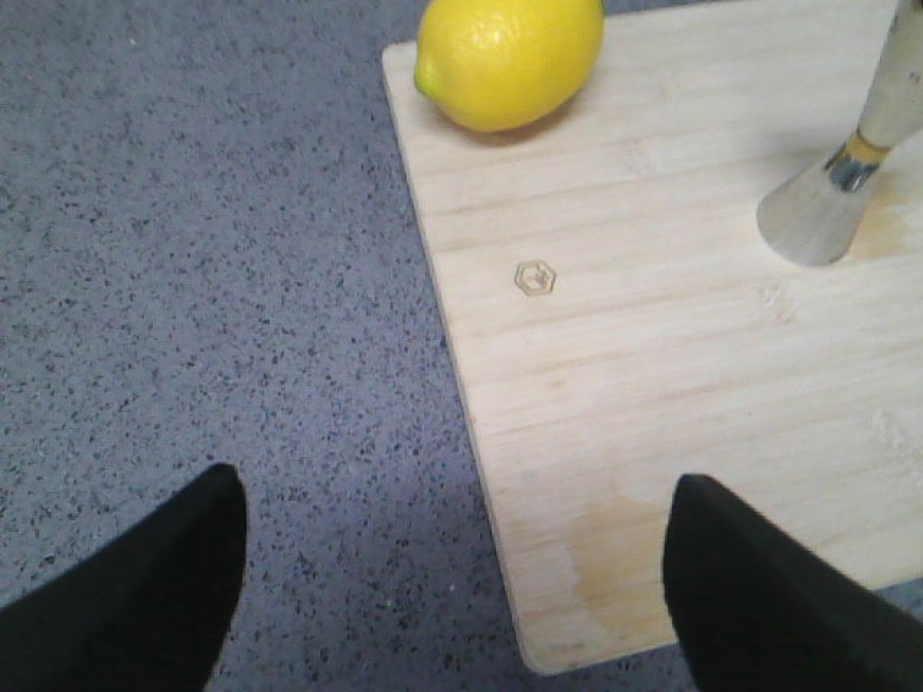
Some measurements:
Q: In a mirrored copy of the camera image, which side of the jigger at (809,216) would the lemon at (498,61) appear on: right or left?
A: right
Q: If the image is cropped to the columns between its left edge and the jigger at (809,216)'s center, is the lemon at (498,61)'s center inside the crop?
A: yes
